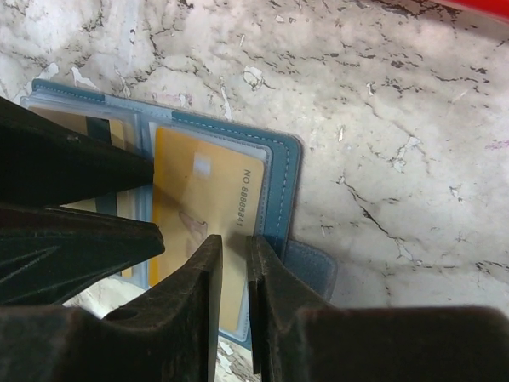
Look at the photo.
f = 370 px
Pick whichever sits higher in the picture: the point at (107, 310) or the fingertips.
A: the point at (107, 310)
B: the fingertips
B
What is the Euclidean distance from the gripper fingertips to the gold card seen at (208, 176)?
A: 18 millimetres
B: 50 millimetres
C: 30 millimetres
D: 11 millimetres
C
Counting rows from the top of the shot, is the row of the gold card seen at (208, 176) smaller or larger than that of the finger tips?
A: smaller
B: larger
A
